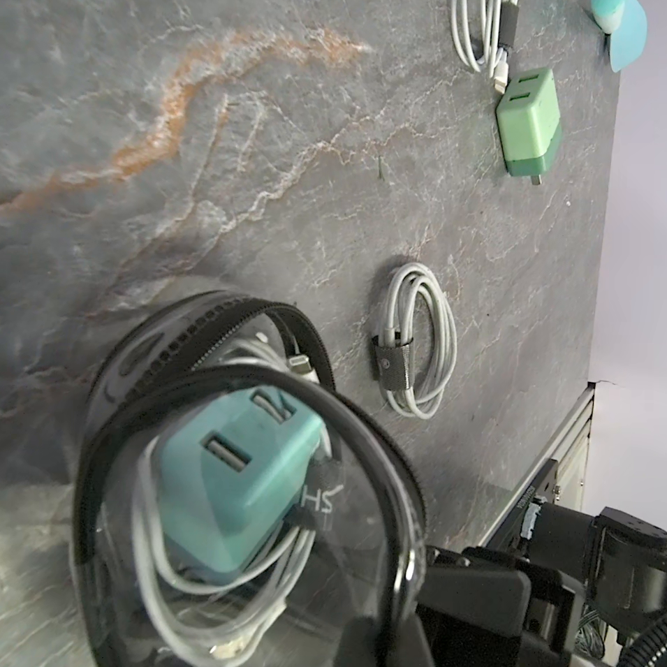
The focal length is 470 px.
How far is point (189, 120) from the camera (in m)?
0.133
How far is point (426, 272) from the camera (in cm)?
24.1
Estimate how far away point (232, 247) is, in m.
0.152
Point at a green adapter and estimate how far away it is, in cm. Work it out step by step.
Position in the image: (528, 108)
Edges: (499, 133), (559, 122)
Size in the image = √((559 - 499)² + (133 - 122)²) = 61 px
True size ≈ 4.0 cm
Depth = focal length · true size / size in the image = 470 · 4.0 / 61 = 30.8 cm
